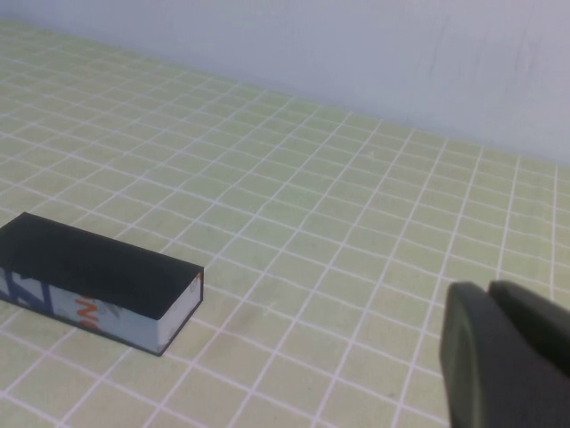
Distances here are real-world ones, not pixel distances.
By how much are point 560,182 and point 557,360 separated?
27.31 inches

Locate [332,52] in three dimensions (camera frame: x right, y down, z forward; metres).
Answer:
(0.073, -0.255, 0.797)

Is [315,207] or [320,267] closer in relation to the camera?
[320,267]

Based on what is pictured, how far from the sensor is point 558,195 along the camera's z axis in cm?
66.4

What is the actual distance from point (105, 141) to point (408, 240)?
15.28 inches

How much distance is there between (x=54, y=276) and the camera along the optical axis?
0.412 meters

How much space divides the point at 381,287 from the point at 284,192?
0.178 meters

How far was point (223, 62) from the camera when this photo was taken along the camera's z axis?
0.890 m

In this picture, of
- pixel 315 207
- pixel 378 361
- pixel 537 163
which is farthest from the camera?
pixel 537 163

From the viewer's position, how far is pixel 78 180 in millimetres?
596

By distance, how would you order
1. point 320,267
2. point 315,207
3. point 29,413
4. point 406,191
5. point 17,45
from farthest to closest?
point 17,45 > point 406,191 > point 315,207 > point 320,267 > point 29,413

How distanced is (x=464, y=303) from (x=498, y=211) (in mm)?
561

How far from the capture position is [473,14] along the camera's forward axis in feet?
2.266

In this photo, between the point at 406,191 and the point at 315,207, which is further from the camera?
the point at 406,191

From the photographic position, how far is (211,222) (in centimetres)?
55.1

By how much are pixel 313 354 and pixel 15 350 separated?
22.0 centimetres

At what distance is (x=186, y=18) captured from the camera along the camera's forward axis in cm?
87.6

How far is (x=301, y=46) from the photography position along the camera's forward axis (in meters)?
0.815

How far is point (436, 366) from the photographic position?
0.421m

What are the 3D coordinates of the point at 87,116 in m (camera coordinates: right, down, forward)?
(-0.262, -0.146, 0.728)

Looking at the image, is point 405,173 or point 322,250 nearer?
point 322,250

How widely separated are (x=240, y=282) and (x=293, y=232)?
9.7cm

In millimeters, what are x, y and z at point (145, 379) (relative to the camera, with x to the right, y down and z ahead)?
(-98, 109, 386)
